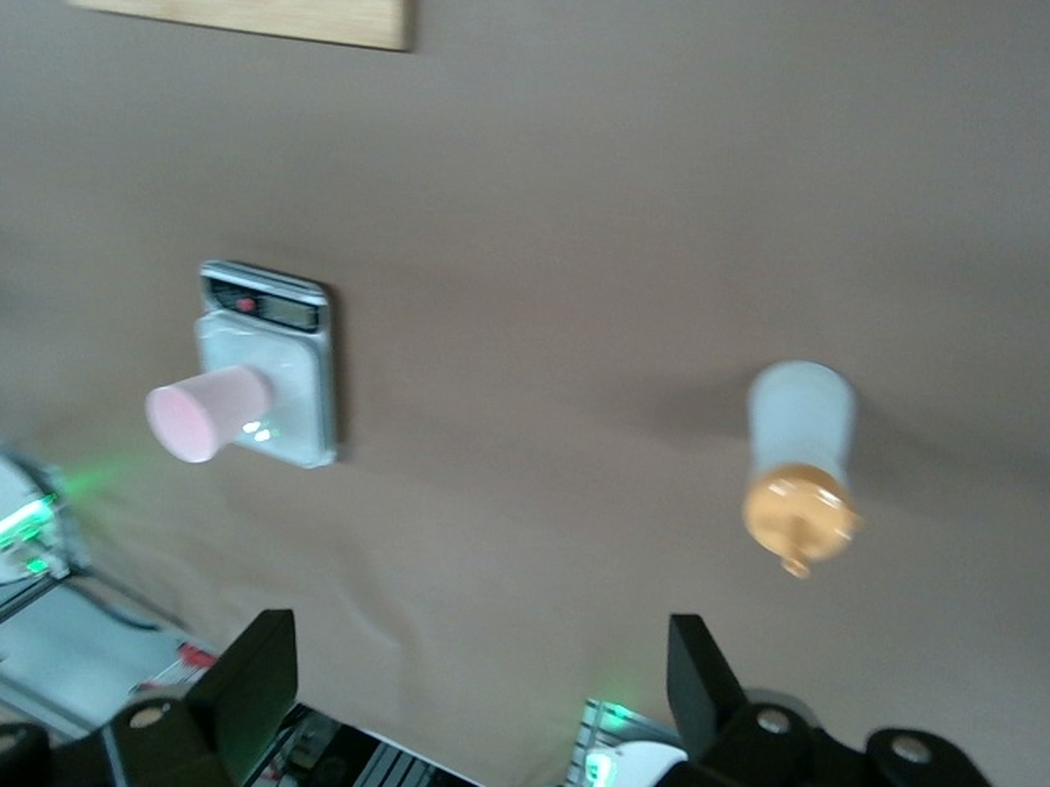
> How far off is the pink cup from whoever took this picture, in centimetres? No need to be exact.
56 cm.
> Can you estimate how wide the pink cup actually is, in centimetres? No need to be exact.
7 cm.
